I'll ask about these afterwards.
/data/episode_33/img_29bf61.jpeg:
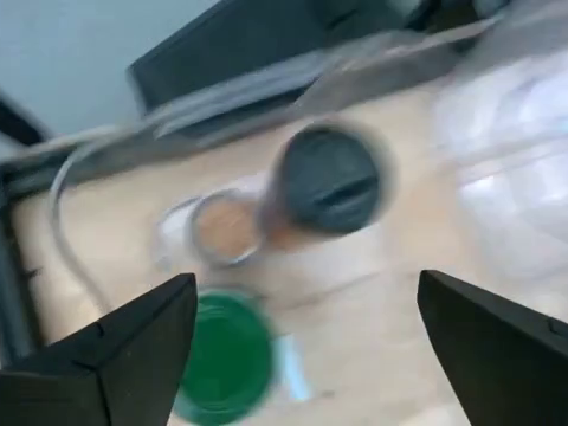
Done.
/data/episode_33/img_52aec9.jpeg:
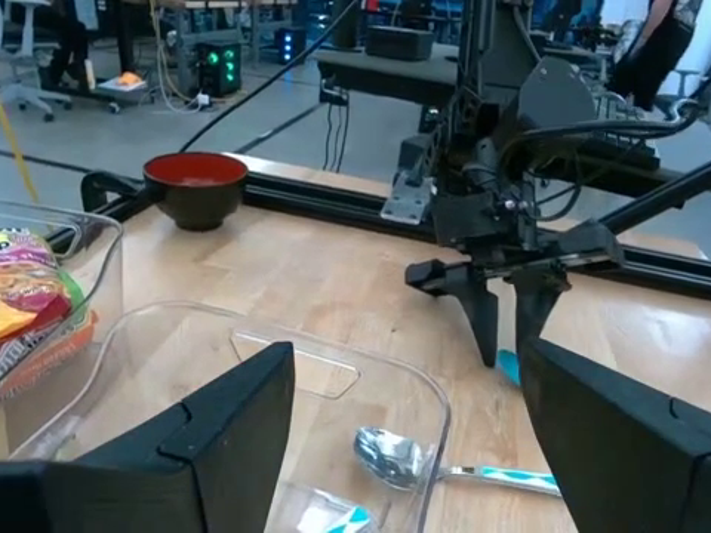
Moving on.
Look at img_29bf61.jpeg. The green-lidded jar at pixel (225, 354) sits 12 centimetres from the camera.
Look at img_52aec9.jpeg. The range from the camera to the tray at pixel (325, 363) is 39 centimetres.
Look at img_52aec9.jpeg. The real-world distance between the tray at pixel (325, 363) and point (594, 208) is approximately 59 centimetres.
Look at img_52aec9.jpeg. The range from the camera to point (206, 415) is 7 centimetres.
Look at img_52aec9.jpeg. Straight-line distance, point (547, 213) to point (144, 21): 430 centimetres.
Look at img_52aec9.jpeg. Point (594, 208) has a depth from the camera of 77 centimetres.
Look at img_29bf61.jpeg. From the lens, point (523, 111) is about 28 centimetres away.
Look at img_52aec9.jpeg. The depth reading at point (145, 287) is 45 centimetres.
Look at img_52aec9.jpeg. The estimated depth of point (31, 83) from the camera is 361 centimetres.
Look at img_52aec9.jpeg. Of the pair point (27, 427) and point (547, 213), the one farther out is point (547, 213).
